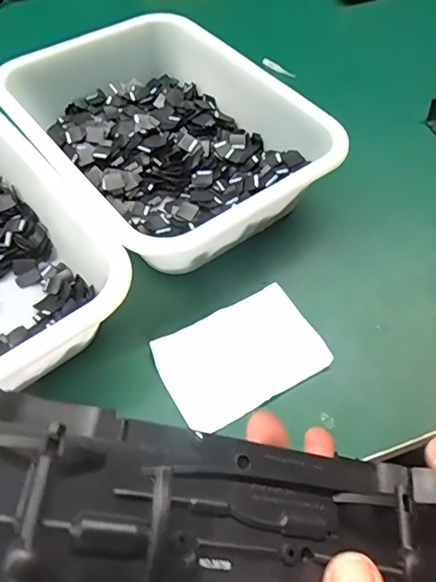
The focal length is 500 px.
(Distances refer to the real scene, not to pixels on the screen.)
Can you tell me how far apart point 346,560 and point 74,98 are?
0.417m

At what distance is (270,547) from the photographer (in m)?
0.165

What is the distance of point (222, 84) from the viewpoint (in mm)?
428

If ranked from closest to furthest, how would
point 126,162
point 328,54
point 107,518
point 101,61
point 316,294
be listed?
point 107,518, point 316,294, point 126,162, point 101,61, point 328,54

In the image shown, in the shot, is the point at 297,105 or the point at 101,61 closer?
the point at 297,105

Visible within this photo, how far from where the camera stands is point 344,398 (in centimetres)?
30.7

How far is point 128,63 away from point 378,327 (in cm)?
32.5

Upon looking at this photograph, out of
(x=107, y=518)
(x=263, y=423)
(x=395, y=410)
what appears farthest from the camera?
(x=395, y=410)

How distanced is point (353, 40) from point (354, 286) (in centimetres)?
38.6

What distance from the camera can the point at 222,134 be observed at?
42.1cm

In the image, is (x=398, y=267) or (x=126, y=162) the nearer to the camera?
(x=398, y=267)

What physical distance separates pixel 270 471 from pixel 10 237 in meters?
0.263

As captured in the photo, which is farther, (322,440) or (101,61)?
(101,61)

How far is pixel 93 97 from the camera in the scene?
44.3cm

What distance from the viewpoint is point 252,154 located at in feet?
1.340

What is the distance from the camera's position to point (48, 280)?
350mm

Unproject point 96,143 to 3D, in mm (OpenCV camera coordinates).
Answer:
(-99, -121, 408)

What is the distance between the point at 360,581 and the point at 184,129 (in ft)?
1.166

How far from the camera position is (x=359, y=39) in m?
0.582

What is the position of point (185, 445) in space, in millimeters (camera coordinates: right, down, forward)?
(-11, 52, 167)

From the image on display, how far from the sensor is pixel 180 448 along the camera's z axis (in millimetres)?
166

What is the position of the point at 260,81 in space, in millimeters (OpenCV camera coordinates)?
(34, -167, 393)
